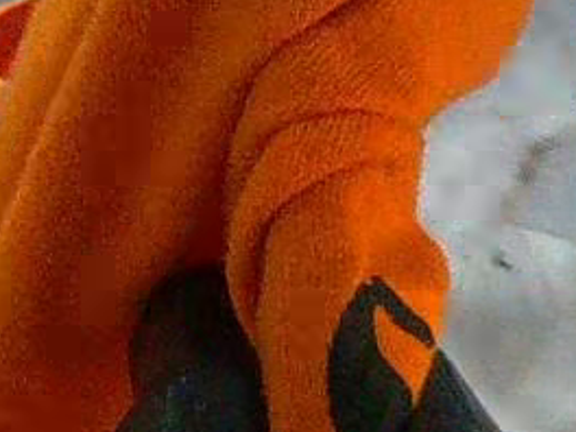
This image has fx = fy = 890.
Distance from the orange shirt located at x=180, y=53 to pixel x=127, y=114 (millimeters)?
8 mm.
Distance between pixel x=422, y=374 and pixel x=260, y=201 please
Measure in millimeters.
18 mm.
Find the real distance, not the image one, between pixel x=62, y=321 and pixel x=358, y=232. Measure in millimeters.
38 mm.
Report the point-to-point distance between pixel x=254, y=49 and pixel x=426, y=64. Measure in millimeters.
15 mm.
How far back from the lens is the orange shirt located at x=180, y=53 (millimeters)?
81 mm.
Does pixel x=422, y=374 sit beyond the 100 mm mark from the camera?
No.
how far away is pixel x=127, y=114 from the camera in this shot
Measure in millimeters.
84 mm.
